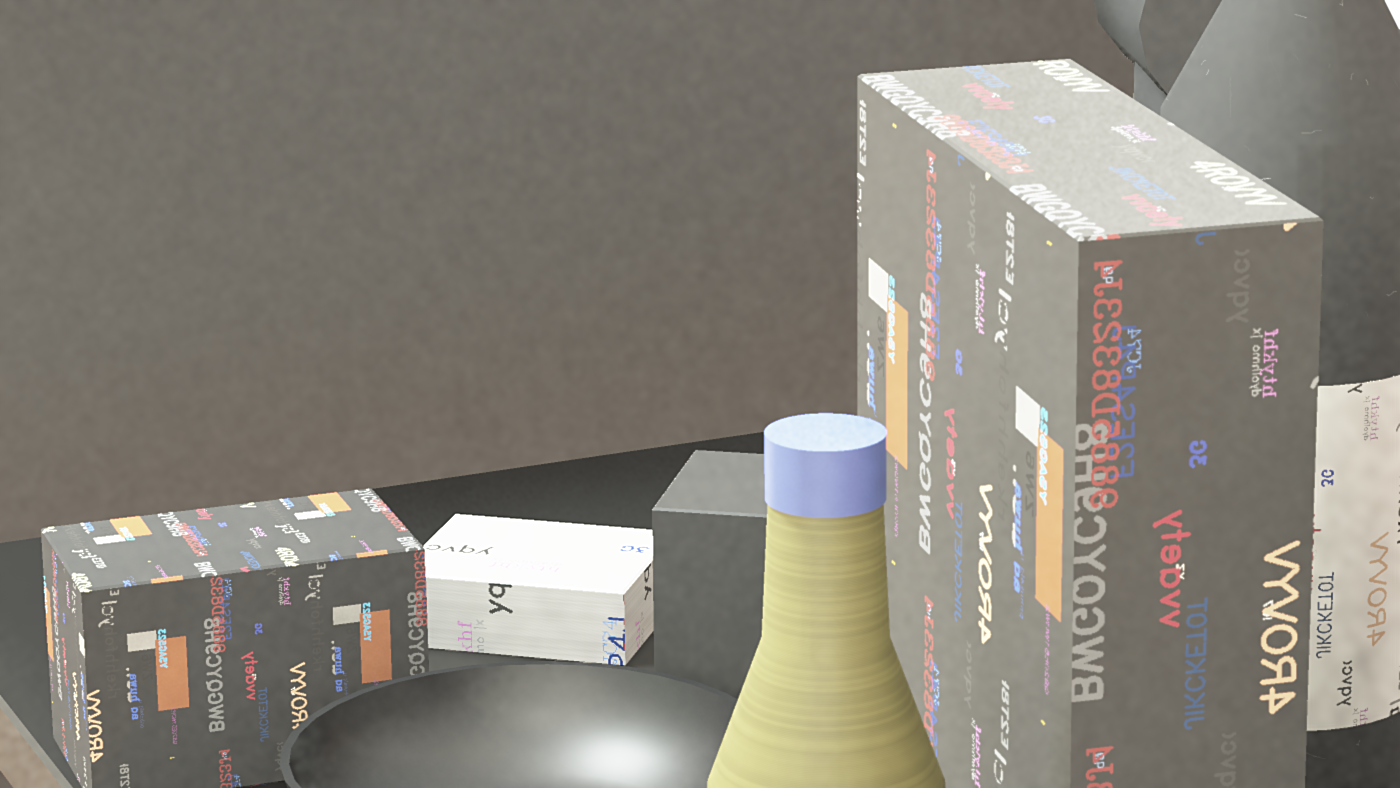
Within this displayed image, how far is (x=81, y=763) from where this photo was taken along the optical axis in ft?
4.744

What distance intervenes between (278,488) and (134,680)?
0.422 m

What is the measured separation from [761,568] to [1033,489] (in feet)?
1.157

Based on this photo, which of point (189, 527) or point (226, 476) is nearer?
point (189, 527)

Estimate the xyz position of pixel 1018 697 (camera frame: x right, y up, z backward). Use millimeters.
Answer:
(82, -78, -1109)

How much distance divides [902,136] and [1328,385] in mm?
241

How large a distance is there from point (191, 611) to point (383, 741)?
76mm

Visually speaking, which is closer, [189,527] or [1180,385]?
[1180,385]

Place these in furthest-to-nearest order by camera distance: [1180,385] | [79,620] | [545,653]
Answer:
[545,653] → [79,620] → [1180,385]

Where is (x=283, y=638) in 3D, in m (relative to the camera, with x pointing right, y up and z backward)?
(-0.138, -0.081, -1.440)

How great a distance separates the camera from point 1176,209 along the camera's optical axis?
1058 mm

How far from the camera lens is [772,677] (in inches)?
42.05

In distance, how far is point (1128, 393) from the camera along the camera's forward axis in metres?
1.049

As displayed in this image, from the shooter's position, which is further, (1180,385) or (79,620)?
(79,620)

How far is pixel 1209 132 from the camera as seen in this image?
1338 mm

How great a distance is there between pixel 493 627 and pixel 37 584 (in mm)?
195

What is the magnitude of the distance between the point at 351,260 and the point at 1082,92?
27.61 inches

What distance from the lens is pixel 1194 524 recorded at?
106.4 cm

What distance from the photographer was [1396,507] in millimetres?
1371

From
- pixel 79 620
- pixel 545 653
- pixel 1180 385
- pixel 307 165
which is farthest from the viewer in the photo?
pixel 307 165

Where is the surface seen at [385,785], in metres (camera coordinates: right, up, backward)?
(-0.103, -0.128, -1.415)

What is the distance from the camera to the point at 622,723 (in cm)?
144.0

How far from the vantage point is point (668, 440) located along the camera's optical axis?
1914mm
